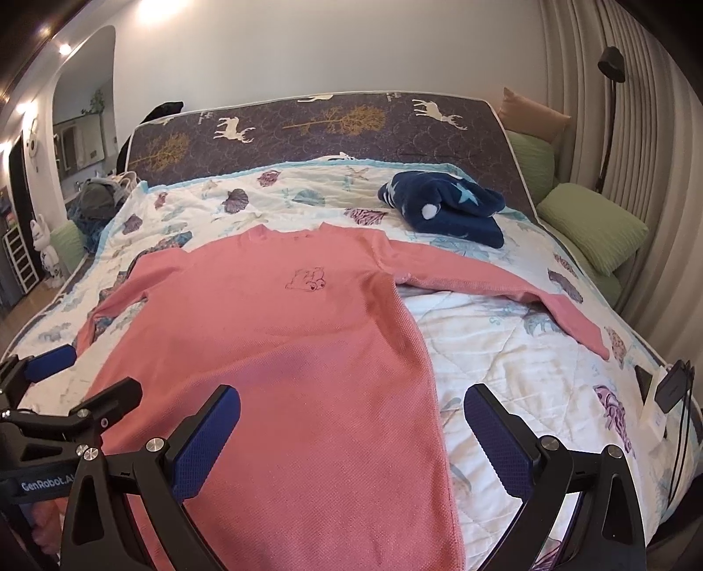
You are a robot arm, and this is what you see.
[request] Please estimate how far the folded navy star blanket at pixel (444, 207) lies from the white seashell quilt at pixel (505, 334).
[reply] 27.8 cm
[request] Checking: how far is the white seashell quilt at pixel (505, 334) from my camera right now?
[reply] 25.4 cm
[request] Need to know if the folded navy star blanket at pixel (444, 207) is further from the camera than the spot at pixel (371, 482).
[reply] Yes
